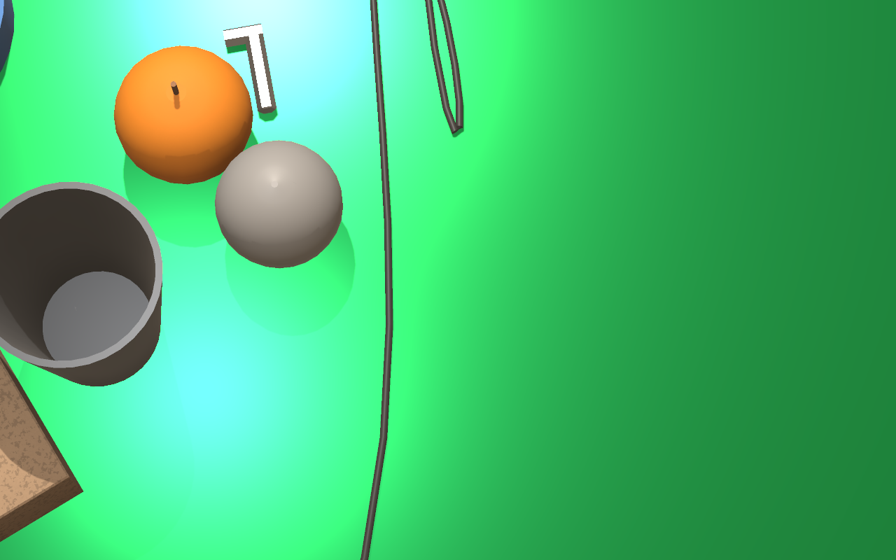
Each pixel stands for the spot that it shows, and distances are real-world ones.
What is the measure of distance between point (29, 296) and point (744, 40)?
13.82 inches

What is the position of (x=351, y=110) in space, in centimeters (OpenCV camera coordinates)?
(-4.5, -7.9, 94.0)

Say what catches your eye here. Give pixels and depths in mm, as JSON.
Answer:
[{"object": "hex key", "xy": [255, 63], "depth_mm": 937}, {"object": "ball", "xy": [278, 204], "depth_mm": 869}]

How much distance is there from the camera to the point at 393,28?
951 millimetres

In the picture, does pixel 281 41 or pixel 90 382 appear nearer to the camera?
pixel 90 382

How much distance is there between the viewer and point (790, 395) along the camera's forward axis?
90.5 cm

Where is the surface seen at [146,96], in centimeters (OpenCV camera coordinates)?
(-13.2, -8.0, 88.2)

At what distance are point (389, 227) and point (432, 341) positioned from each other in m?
0.056

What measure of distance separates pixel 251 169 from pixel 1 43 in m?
0.147

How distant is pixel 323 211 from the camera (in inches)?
34.58

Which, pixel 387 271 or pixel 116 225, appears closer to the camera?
pixel 116 225

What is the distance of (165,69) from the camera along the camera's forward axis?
0.885 m

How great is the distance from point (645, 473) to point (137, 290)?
0.795 ft

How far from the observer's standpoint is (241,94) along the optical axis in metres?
0.896

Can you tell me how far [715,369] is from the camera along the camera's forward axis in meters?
0.908

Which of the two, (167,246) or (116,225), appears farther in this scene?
(167,246)

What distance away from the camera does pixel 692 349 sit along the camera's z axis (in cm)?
91.0

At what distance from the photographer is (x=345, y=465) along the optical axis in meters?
0.895
